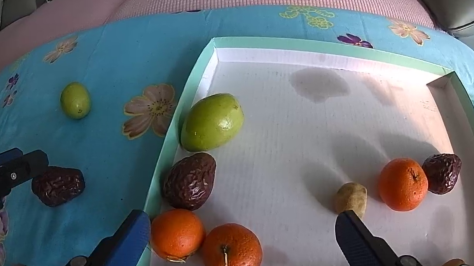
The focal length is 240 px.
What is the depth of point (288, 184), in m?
0.172
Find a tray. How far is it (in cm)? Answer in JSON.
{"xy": [329, 111], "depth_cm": 20.4}
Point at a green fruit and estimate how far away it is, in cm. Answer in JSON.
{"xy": [215, 120], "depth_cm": 16.9}
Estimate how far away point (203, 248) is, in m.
0.132
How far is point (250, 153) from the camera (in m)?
0.188
